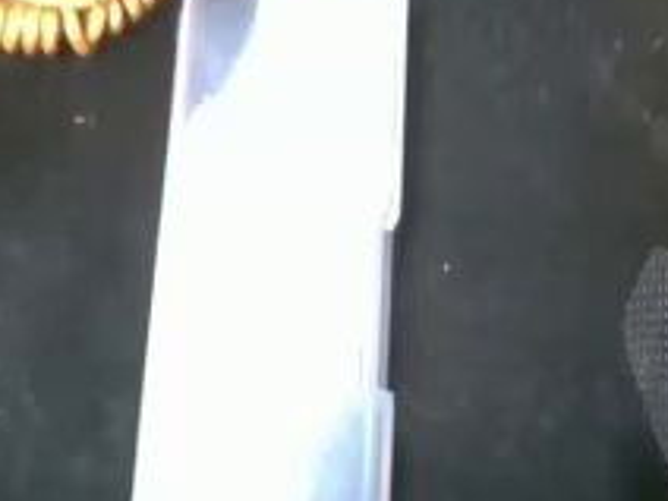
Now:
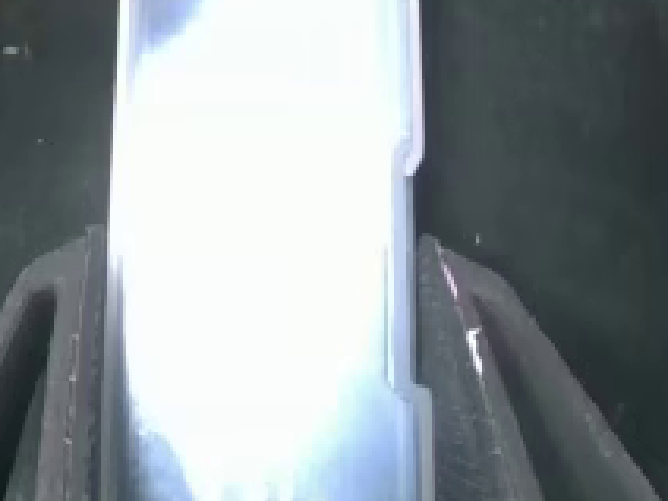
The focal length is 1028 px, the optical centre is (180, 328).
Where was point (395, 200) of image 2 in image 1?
[379, 249]
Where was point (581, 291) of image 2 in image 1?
[520, 315]
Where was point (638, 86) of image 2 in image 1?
[572, 154]
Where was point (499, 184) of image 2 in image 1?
[458, 230]
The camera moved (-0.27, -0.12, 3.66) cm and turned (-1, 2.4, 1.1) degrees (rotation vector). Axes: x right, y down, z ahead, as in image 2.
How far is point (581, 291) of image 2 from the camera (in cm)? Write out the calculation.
Match in image 1: (520, 315)
Lens distortion: small
With the camera's turn undone = (520, 315) rotated by (1, -2.4, -1.1) degrees = (473, 291)
Shift in x = 473 - 581 = -108 px
Pixels from centre = 473 - 180 = 293 px
Depth = (focal length × move right - pixels from centre × move ahead) / shift = (1028 × (-0.27) - 293 × 3.66) / (-108) = (-277.56 - 1072.38) / (-108) = -1349.94 / (-108) = 12.5 cm
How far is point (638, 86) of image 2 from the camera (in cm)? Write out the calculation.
Match in image 1: (572, 154)
Lens distortion: small
With the camera's turn undone = (572, 154) rotated by (1, -2.4, -1.1) degrees = (521, 131)
Shift in x = 521 - 638 = -117 px
Pixels from centre = 521 - 180 = 341 px
Depth = (focal length × move right - pixels from centre × move ahead) / shift = (1028 × (-0.27) - 341 × 3.66) / (-117) = (-277.56 - 1248.06) / (-117) = -1525.62 / (-117) = 13.0 cm
